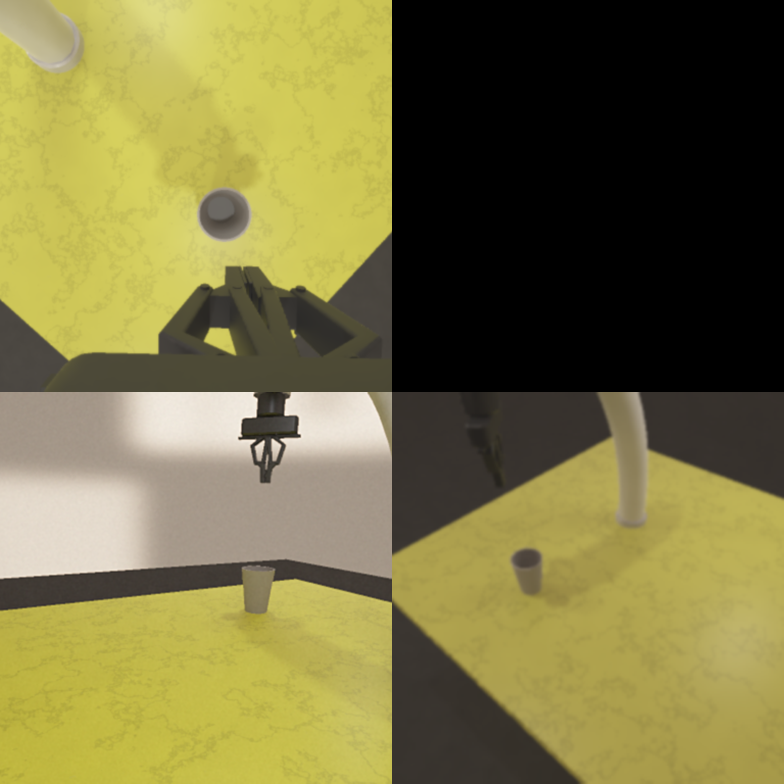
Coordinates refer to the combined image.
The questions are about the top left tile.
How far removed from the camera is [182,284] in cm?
44.3

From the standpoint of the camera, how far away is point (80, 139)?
44.7 centimetres

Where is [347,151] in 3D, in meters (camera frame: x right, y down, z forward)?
(0.250, -0.073, 0.426)

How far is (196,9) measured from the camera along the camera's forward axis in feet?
1.428

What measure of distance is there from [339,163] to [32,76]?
0.528m

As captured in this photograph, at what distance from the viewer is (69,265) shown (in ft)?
1.481

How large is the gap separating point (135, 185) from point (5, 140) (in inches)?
9.00

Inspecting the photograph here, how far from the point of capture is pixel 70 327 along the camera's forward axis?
45.3 centimetres

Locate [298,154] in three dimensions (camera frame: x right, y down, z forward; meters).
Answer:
(0.170, -0.068, 0.430)

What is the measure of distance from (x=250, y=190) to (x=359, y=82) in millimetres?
252

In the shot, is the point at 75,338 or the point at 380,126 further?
the point at 75,338

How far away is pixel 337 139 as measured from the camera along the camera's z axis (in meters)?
0.427

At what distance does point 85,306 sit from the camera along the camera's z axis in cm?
45.1

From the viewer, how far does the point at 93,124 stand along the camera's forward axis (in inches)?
17.57

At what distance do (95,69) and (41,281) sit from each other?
0.365m
